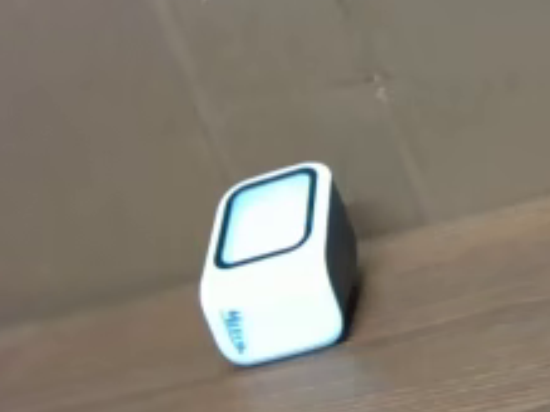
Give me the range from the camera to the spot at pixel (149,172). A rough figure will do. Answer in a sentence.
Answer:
It's roughly 29in from the lens.
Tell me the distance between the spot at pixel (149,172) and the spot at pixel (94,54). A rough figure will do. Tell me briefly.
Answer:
Best guess: 4in.
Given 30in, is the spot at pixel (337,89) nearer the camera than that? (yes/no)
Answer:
Yes
